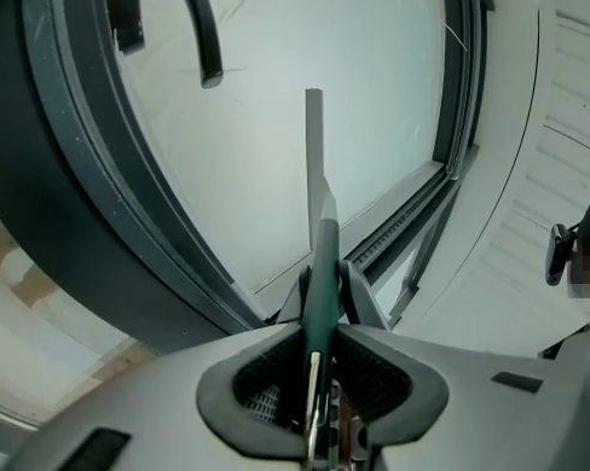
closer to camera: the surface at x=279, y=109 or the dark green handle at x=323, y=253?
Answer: the dark green handle at x=323, y=253
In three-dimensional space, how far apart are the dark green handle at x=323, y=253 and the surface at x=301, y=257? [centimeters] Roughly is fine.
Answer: 23 centimeters
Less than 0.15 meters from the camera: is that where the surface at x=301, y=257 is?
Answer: no
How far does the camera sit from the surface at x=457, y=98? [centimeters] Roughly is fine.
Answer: 31 centimeters
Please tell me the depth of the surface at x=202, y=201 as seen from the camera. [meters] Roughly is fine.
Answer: 0.20 meters
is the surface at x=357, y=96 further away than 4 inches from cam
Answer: yes
